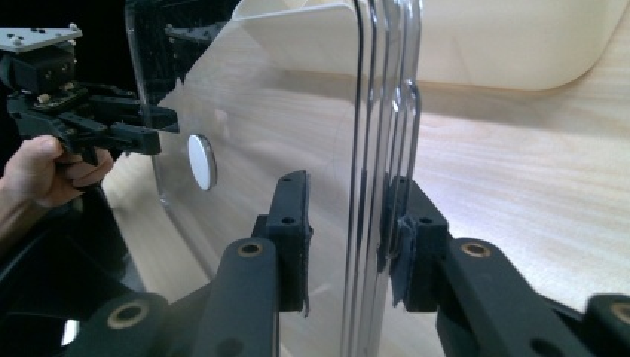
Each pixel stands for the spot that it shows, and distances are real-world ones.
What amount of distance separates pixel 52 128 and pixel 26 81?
1.93 inches

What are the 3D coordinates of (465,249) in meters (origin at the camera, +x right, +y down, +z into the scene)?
(0.034, 0.016, 0.073)

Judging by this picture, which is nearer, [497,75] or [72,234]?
[497,75]

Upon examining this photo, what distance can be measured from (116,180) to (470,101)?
0.490 meters

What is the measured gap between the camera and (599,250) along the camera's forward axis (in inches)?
5.21

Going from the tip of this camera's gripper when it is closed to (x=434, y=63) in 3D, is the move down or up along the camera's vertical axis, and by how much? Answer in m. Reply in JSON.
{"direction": "up", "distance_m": 0.079}

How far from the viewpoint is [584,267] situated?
0.435 feet

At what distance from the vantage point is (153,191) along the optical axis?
1.322ft

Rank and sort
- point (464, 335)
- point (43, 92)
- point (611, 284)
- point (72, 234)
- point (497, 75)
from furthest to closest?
1. point (72, 234)
2. point (43, 92)
3. point (497, 75)
4. point (611, 284)
5. point (464, 335)

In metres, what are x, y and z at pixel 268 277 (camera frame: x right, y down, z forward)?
(-0.009, 0.019, 0.063)

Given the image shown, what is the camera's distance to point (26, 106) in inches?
10.93

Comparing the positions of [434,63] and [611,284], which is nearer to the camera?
[611,284]

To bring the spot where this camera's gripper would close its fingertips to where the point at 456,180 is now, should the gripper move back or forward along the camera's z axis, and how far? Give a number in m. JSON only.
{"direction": "forward", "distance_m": 0.070}

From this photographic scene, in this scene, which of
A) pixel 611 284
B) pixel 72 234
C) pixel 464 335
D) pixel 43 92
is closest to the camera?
pixel 464 335

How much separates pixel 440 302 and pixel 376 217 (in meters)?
0.025

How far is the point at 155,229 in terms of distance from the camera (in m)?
0.354

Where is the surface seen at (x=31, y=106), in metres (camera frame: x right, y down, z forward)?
(-0.247, -0.063, 0.280)

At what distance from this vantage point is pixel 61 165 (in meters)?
0.332

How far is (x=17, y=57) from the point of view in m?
0.265

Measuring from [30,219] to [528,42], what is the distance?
48.5 centimetres

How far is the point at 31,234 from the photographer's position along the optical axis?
0.375 meters

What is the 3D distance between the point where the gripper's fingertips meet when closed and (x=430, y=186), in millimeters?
98

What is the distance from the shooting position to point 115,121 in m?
0.325

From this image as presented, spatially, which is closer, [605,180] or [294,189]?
[294,189]

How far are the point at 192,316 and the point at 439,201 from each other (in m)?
0.153

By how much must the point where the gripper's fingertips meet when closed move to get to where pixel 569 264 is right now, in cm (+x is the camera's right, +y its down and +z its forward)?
(9.9, 3.0, 2.3)

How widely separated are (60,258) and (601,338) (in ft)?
1.716
